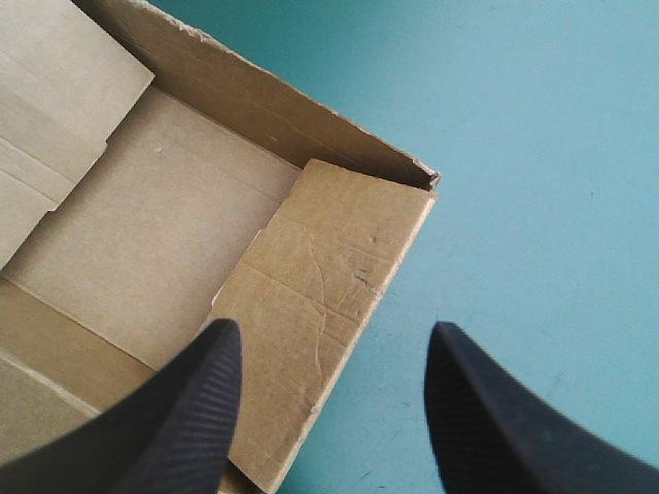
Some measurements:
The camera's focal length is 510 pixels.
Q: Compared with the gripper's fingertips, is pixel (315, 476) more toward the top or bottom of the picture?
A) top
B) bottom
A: B
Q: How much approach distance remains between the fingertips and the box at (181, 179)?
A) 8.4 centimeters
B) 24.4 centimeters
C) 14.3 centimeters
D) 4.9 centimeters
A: B
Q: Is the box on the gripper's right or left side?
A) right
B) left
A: B
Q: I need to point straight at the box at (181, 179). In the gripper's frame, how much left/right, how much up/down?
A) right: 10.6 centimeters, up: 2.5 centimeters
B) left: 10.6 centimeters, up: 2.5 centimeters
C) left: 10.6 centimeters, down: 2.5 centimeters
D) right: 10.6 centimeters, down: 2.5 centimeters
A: C
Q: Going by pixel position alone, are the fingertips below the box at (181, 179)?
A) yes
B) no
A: A
